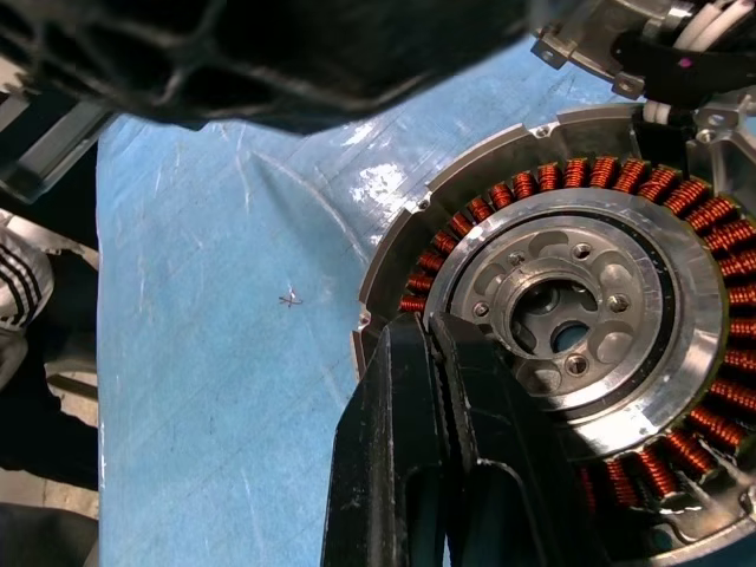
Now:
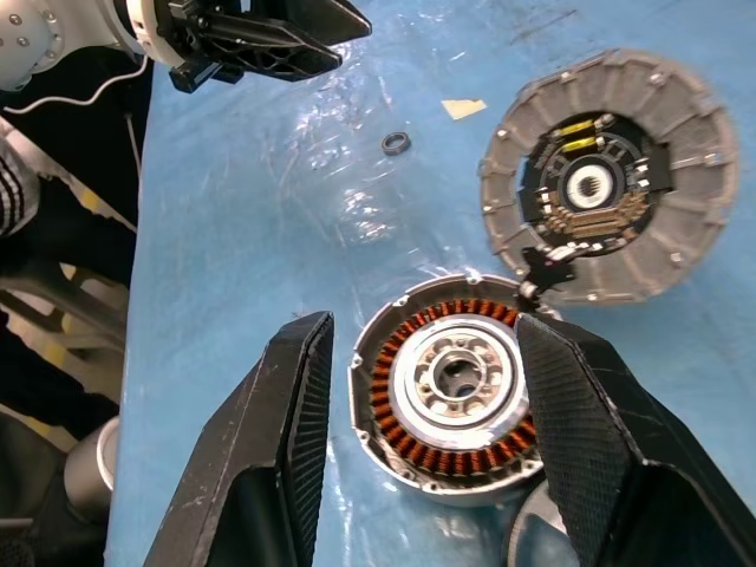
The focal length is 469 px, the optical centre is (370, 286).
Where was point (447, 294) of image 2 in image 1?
[498, 174]
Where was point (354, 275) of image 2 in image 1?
[351, 218]
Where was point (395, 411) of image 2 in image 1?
hidden
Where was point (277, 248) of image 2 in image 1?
[246, 222]
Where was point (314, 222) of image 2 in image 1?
[285, 173]
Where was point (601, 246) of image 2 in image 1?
out of view
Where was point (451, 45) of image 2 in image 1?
out of view
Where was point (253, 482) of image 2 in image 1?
on the gripper
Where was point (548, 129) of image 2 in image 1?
out of view
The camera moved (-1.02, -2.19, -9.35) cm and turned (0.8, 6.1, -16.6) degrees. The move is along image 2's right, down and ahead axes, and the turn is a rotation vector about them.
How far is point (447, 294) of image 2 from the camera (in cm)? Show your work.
Same point in image 1: (498, 174)
Lens distortion: small
Corrected for the turn = (498, 174) rotated by (-0.8, -6.1, 16.6) degrees = (471, 217)
Parallax in y = 217 - 294 = -77 px
Pixels from centre = 217 - 286 = -69 px
Depth = (focal length * move down - pixels from centre * move ahead) / parallax = (469 * (-2.19) - (-69) * (-9.35)) / (-77) = (-1027.11 - 645.15) / (-77) = -1672.26 / (-77) = 21.7 cm
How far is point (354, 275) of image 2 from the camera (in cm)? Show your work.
Same point in image 1: (351, 218)
Lens distortion: small
Corrected for the turn = (351, 218) rotated by (-0.8, -6.1, 16.6) degrees = (321, 214)
Parallax in y = 214 - 275 = -61 px
Pixels from centre = 214 - 286 = -72 px
Depth = (focal length * move down - pixels from centre * move ahead) / parallax = (469 * (-2.19) - (-72) * (-9.35)) / (-61) = (-1027.11 - 673.2) / (-61) = -1700.31 / (-61) = 27.9 cm
